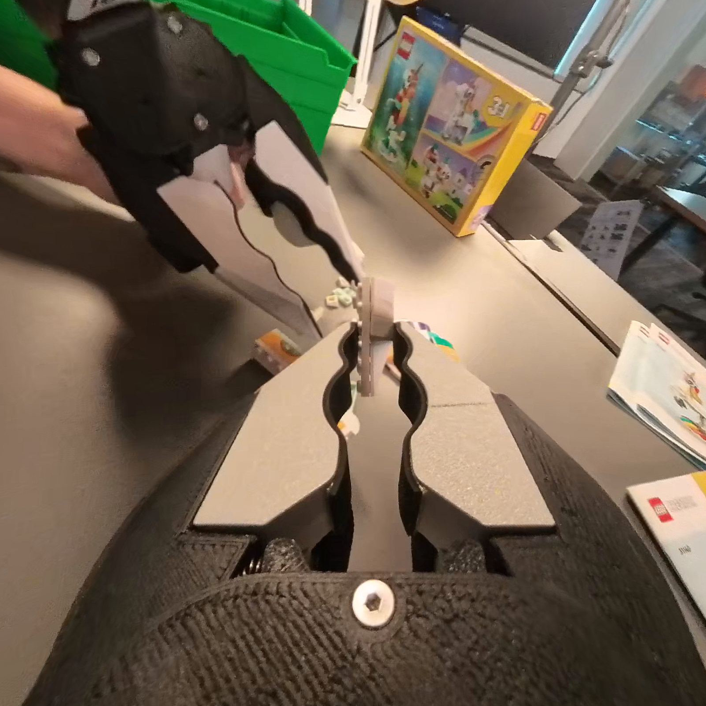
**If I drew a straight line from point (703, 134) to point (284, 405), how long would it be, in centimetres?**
632.9 centimetres.

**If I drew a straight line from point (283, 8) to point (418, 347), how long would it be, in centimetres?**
55.3 centimetres.

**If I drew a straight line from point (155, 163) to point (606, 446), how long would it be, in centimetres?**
34.0 centimetres.

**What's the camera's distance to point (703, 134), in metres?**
3.982 metres.

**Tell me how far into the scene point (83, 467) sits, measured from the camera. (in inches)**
6.2 inches.

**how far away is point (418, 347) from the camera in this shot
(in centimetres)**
11.4 centimetres.

